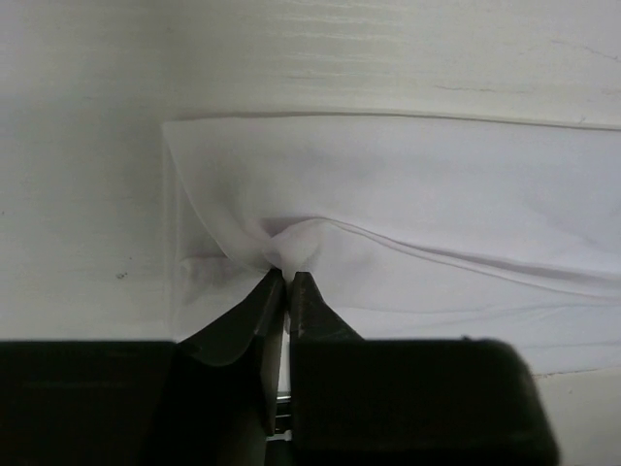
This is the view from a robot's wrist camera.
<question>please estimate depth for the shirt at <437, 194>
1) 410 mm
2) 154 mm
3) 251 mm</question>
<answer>2</answer>
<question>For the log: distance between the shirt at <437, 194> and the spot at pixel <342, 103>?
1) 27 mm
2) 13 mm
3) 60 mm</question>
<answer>3</answer>
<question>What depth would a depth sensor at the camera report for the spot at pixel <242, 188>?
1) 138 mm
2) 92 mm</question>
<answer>1</answer>
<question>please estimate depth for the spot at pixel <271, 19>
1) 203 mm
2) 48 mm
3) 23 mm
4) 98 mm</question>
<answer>4</answer>
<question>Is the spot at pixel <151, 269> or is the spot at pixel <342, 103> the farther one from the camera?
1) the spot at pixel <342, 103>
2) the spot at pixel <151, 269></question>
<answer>2</answer>
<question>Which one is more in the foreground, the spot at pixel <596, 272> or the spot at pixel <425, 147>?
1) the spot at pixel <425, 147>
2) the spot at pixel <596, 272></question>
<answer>1</answer>
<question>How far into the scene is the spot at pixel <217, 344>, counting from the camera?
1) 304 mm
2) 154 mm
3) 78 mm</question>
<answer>3</answer>
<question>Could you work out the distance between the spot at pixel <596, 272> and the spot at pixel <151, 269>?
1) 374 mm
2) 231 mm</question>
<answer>2</answer>
